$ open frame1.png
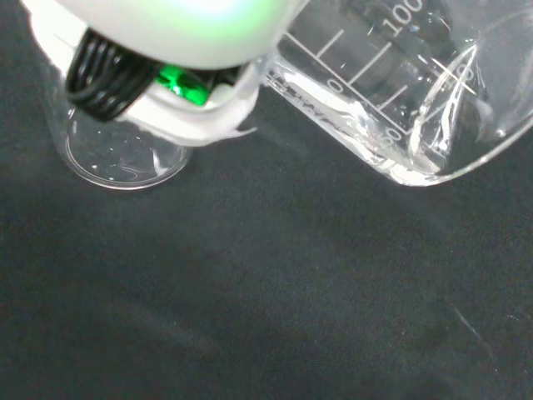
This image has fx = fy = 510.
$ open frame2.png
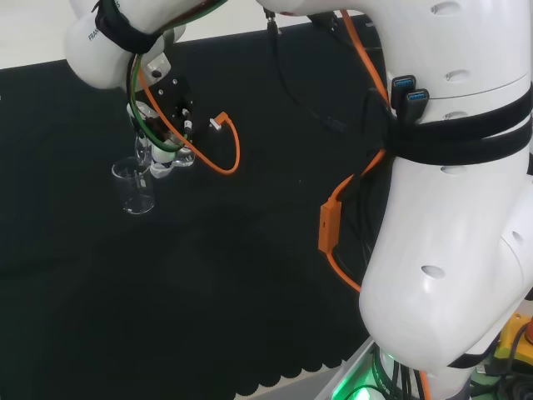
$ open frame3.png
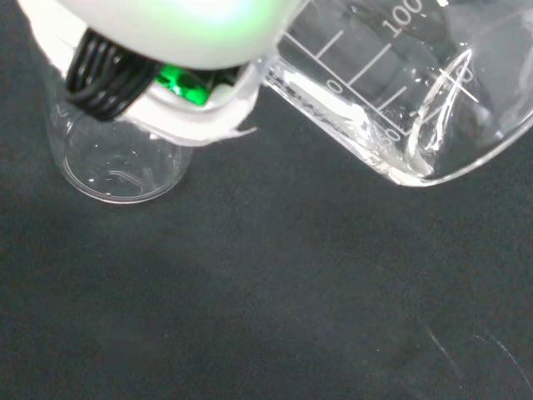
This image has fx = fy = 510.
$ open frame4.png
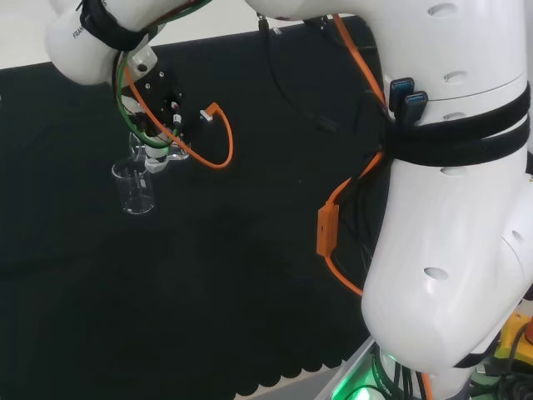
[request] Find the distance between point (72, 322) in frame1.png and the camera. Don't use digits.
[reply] Nineteen centimetres.
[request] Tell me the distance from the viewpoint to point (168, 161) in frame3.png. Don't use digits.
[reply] Twenty-five centimetres.
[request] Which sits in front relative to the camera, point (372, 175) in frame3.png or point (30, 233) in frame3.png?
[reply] Point (30, 233) in frame3.png.
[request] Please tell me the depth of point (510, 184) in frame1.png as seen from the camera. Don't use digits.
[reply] Twenty-seven centimetres.
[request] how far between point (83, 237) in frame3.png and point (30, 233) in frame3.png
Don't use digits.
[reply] Two centimetres.
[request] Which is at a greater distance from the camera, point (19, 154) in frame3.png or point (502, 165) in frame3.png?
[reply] Point (502, 165) in frame3.png.
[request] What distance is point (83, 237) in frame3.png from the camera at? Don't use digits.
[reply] Twenty-two centimetres.
